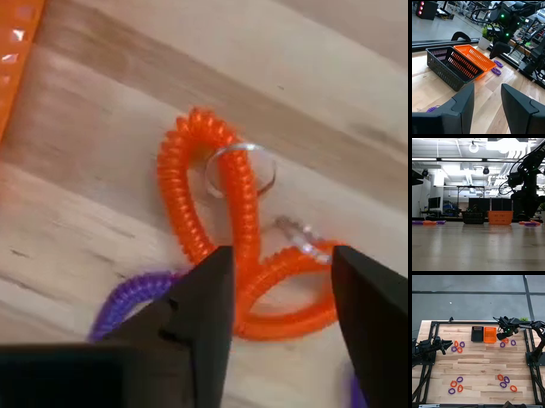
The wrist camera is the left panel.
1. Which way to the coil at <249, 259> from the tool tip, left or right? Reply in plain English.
To reach the coil at <249, 259>, the hand has to go left.
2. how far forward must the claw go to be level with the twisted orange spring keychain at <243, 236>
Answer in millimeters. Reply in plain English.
Moving straight along its axis, the tool tip reaches the level of the twisted orange spring keychain at <243, 236> after 27 millimeters.
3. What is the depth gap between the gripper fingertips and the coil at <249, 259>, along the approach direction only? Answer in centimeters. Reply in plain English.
Depth-wise, along the approach, the coil at <249, 259> lies in front of the fingers by 2.7 centimeters.
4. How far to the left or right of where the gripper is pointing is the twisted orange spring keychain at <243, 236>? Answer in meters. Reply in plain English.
To line the gripper up with the twisted orange spring keychain at <243, 236>, it needs to move 0.014 meters to the left.
